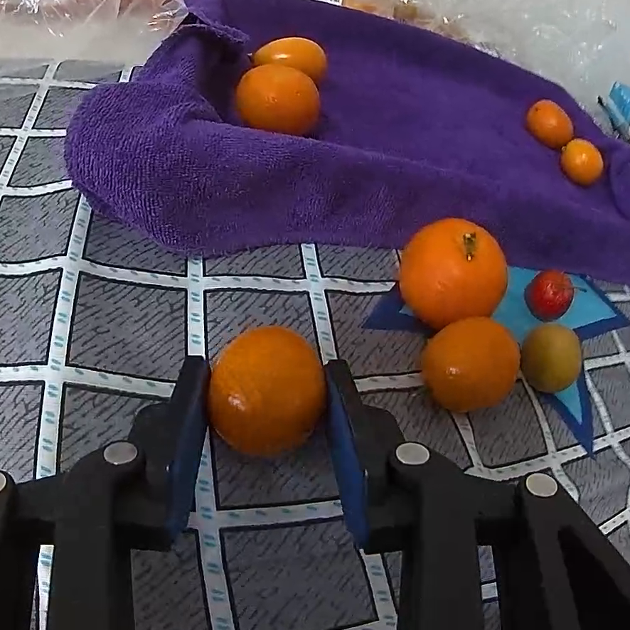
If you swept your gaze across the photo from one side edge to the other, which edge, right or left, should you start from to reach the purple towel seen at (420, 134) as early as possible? right
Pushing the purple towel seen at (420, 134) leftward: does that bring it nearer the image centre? yes
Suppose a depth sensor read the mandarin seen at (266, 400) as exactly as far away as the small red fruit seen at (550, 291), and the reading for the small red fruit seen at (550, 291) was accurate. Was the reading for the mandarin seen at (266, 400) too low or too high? too high
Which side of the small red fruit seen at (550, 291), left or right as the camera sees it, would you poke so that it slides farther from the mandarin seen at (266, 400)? left
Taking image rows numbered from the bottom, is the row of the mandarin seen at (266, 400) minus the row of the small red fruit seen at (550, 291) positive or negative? negative
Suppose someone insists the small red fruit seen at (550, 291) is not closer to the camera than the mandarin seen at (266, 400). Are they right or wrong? right
